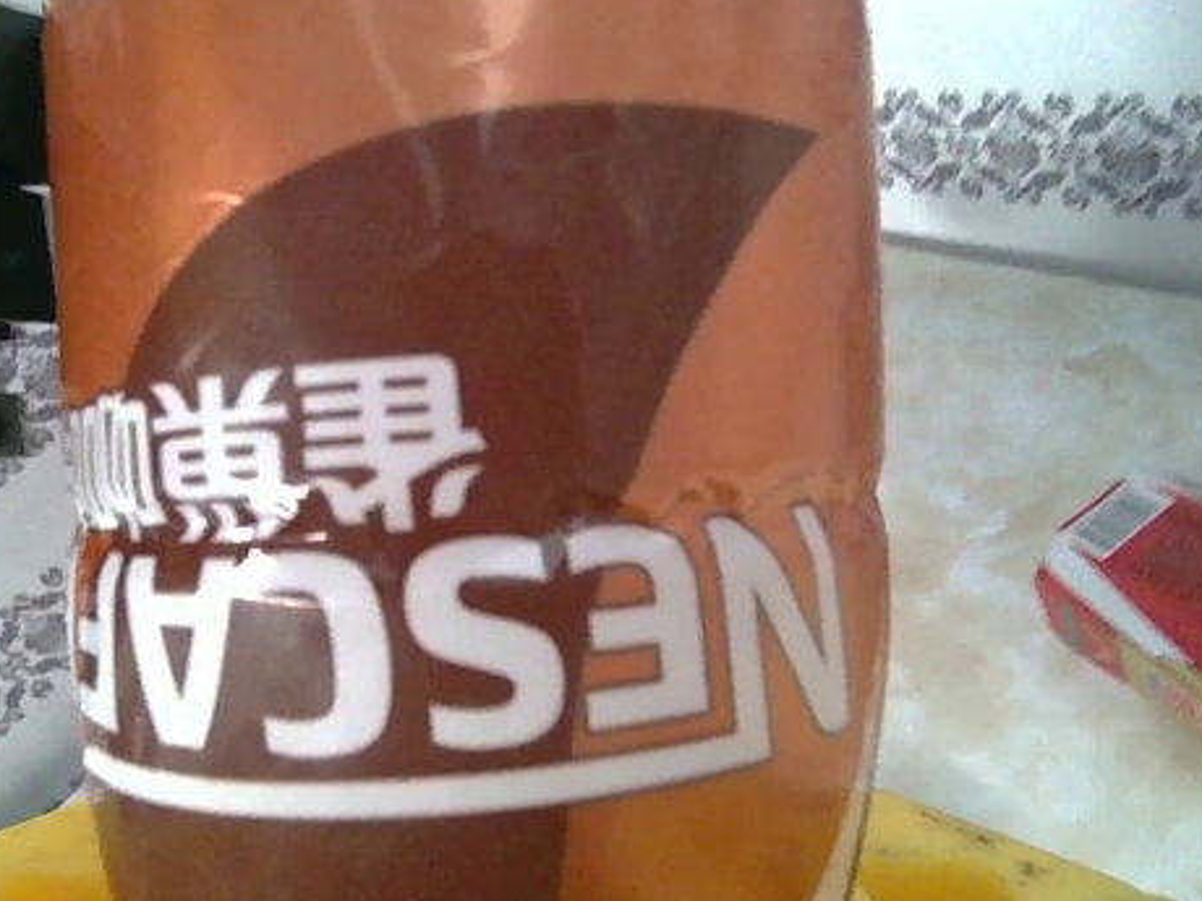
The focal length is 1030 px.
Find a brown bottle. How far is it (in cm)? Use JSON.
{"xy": [466, 134], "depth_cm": 5.7}
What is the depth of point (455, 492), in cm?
5.7
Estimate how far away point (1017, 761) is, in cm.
39.4
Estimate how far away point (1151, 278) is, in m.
0.531
